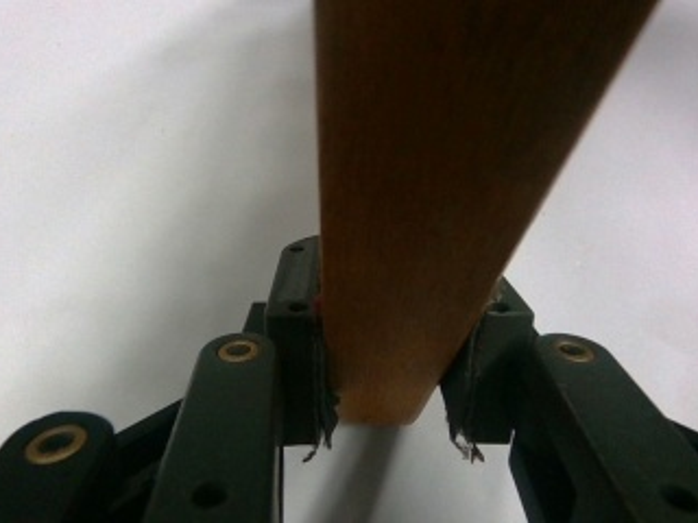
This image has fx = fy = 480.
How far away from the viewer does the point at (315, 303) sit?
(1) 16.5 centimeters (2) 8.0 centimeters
2
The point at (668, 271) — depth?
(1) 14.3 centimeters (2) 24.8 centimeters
1
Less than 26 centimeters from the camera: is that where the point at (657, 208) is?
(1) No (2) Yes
2
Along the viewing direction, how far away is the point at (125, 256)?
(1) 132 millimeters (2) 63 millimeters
1
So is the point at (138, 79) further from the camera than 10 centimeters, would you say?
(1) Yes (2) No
1
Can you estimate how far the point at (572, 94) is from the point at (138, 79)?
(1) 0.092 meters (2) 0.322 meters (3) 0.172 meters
3
